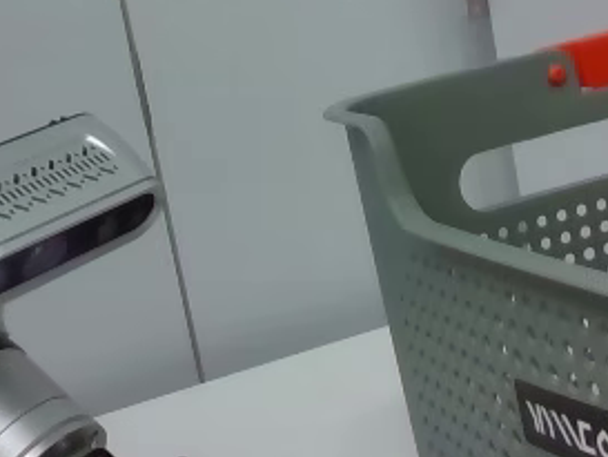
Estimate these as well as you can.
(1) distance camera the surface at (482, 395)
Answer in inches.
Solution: 19.2 inches or so.
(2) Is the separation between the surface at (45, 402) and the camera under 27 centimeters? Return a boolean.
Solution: False
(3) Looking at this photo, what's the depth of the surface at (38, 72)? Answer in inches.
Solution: Estimated at 32.9 inches.
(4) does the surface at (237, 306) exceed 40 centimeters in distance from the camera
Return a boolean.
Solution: True
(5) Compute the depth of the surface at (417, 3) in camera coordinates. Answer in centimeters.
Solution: 93.3 centimeters from the camera.
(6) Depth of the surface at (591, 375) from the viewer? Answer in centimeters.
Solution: 41.4 centimeters.
